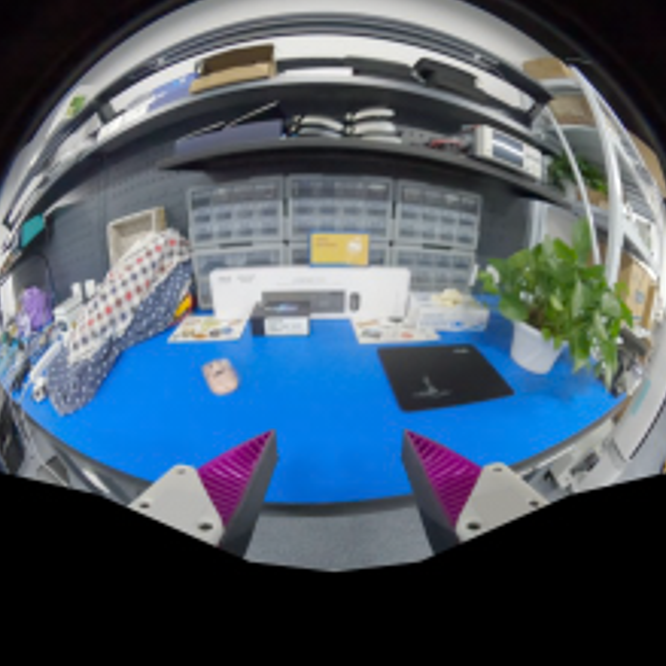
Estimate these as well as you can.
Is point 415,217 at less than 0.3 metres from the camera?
No
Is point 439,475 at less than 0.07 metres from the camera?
No
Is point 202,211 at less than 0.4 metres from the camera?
No
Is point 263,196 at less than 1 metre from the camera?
Yes
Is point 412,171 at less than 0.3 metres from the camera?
No
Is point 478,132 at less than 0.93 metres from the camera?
Yes
